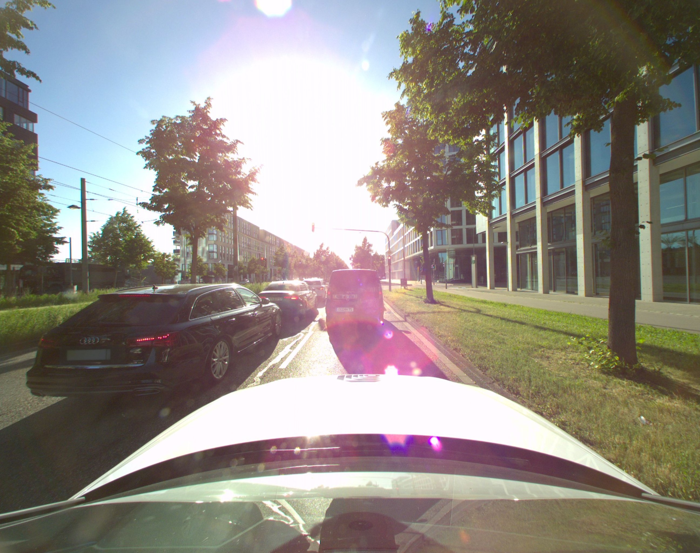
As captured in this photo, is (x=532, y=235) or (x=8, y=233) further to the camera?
(x=532, y=235)

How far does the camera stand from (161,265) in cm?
4269

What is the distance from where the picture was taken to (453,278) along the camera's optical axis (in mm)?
52960

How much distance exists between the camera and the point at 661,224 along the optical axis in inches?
556

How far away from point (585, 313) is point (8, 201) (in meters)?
28.2

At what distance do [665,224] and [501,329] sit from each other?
15204mm

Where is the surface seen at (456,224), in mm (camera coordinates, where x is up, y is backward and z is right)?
(9171, -48613, 18865)

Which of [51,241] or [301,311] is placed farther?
[51,241]

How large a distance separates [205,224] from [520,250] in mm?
27439

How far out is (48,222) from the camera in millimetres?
25648

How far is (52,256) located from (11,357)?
1261 inches

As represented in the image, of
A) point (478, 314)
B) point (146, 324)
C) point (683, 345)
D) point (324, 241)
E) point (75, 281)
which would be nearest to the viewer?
point (146, 324)

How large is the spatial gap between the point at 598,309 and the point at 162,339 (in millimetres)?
14823

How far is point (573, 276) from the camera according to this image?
20.1 metres

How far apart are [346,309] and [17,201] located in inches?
791

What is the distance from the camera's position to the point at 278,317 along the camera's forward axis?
6.71m

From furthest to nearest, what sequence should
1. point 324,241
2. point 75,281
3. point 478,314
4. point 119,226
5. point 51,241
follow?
1. point 324,241
2. point 119,226
3. point 75,281
4. point 51,241
5. point 478,314

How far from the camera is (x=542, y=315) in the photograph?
899 centimetres

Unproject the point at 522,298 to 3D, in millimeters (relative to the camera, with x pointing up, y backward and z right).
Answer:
(-1522, -17027, 10877)

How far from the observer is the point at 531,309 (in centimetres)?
1180

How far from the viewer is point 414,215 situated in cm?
1324

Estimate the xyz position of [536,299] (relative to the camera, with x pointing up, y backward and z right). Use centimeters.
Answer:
(-149, -1646, 1142)

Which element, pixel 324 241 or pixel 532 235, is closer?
pixel 532 235
